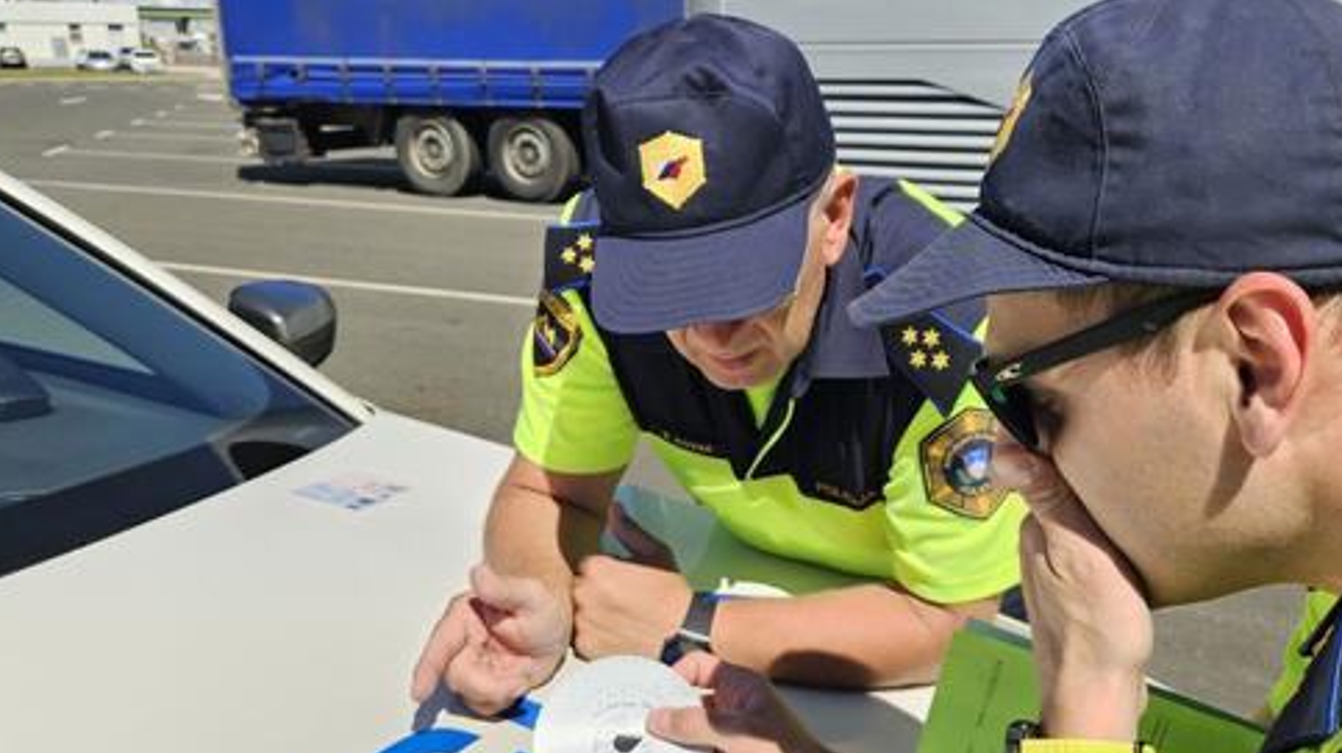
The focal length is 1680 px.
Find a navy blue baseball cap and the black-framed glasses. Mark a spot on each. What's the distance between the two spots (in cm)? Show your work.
Navy blue baseball cap: pixel (1201, 154), depth ~ 75.4 cm
Black-framed glasses: pixel (1068, 351), depth ~ 80.9 cm
Gap in the image plane ~ 9.7 cm
Depth gap = 80.9 - 75.4 = 5.5 cm
Straight-line distance = sqrt(gap in the image plane**2 + depth gap**2) = sqrt(9.7**2 + 5.5**2) = 11.2 cm
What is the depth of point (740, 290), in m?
1.17
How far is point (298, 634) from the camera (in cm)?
116.4
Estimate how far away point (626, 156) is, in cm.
119.5
